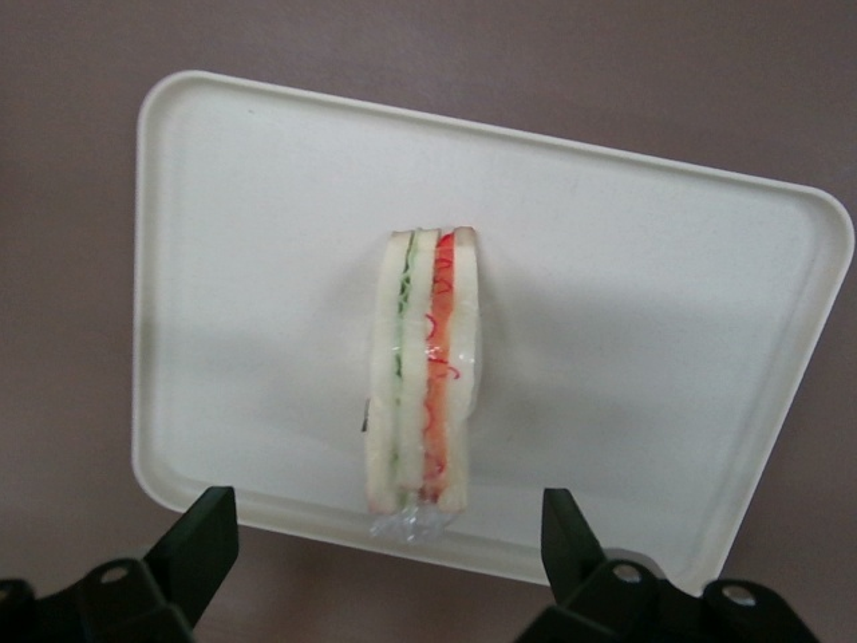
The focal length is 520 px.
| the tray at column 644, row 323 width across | 27.2 centimeters. |
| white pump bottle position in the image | Not in frame. |
